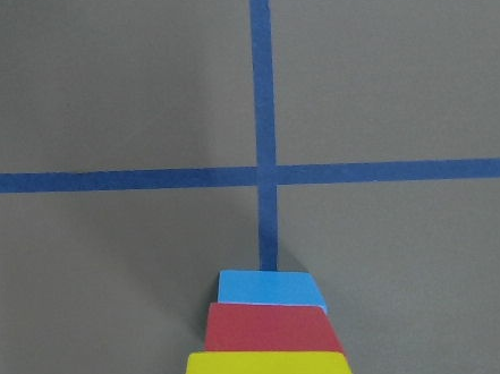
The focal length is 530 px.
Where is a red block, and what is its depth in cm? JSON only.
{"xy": [238, 328], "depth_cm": 20.8}
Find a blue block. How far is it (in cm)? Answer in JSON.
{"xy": [240, 287], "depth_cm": 25.0}
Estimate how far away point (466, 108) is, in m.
0.27
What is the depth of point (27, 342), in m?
0.28
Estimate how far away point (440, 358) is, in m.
0.29
